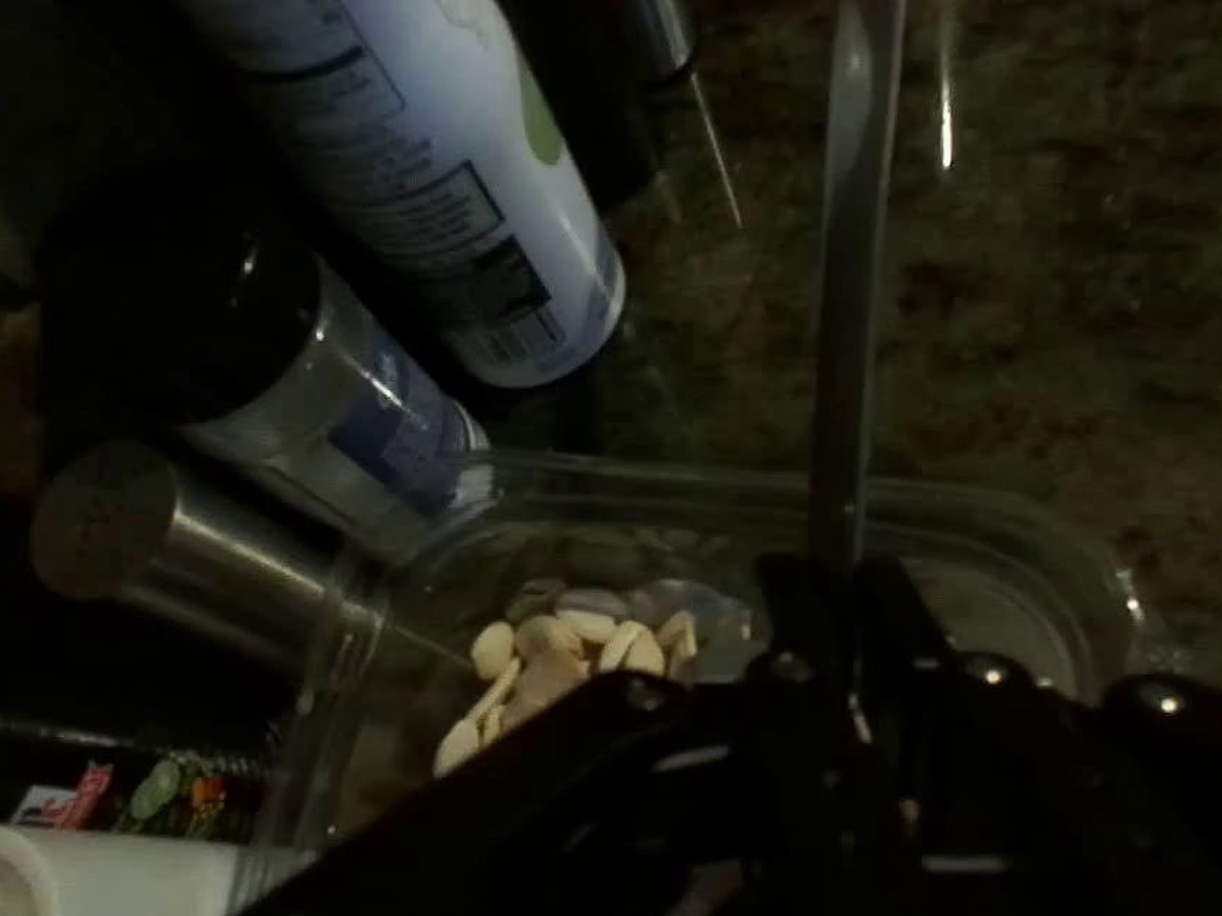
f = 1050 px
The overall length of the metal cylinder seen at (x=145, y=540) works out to 59 millimeters.
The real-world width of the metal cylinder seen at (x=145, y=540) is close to 26 millimeters.
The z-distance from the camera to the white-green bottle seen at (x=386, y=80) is 181 millimeters.
